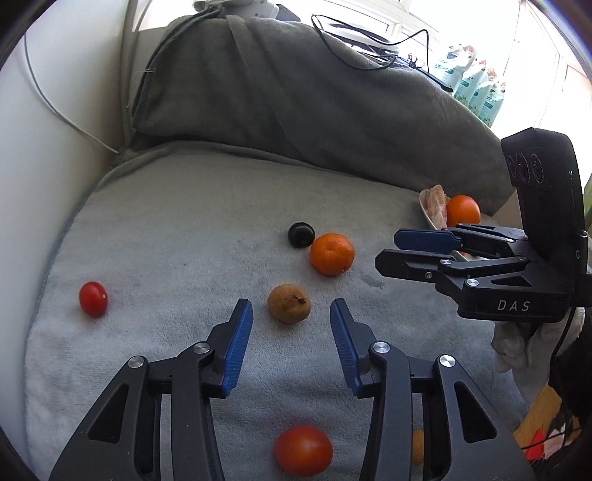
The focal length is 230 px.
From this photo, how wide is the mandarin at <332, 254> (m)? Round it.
0.04
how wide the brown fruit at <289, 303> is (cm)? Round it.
3
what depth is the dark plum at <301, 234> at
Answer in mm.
201
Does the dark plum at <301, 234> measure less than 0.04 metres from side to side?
yep
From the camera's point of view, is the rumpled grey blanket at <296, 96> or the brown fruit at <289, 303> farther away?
rumpled grey blanket
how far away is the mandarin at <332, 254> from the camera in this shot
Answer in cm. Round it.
18
